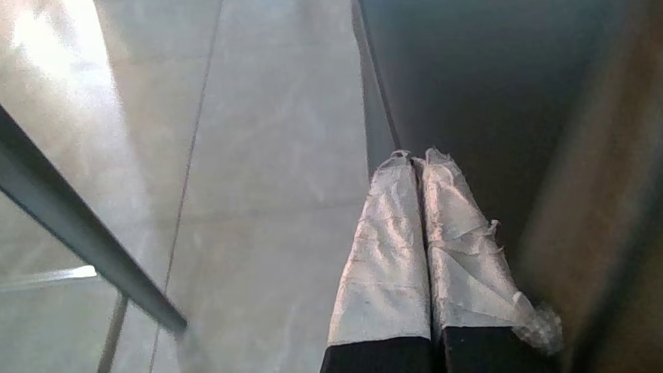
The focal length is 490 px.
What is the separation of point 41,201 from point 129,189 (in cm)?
60.2

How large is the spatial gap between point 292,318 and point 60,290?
0.455 metres

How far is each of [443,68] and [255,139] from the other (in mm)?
895

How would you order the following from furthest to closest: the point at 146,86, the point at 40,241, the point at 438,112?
the point at 146,86 → the point at 40,241 → the point at 438,112

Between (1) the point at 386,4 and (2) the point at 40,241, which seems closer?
(1) the point at 386,4

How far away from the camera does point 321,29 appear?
1.496 metres

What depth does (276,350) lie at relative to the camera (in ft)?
2.727

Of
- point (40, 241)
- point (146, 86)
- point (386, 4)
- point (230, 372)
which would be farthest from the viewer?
point (146, 86)

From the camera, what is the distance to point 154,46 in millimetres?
1525

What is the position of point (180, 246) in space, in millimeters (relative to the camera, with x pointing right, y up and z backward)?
(-301, -122, -1007)

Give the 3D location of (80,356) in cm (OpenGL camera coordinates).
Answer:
(-43.0, -29.2, -86.5)

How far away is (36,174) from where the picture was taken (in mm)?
526

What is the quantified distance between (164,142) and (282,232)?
42.9cm

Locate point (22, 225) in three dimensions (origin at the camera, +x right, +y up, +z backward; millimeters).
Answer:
(-656, -84, -1089)

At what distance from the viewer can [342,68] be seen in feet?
4.452

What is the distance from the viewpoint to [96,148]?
124.0 cm

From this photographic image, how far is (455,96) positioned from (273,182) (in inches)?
31.70

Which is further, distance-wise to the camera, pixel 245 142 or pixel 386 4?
pixel 245 142

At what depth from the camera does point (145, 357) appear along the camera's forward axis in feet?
2.790

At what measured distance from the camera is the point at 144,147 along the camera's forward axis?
1.221 meters

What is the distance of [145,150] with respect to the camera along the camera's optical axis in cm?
121.6

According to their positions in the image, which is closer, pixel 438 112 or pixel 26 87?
pixel 438 112

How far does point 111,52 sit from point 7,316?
88.0 centimetres
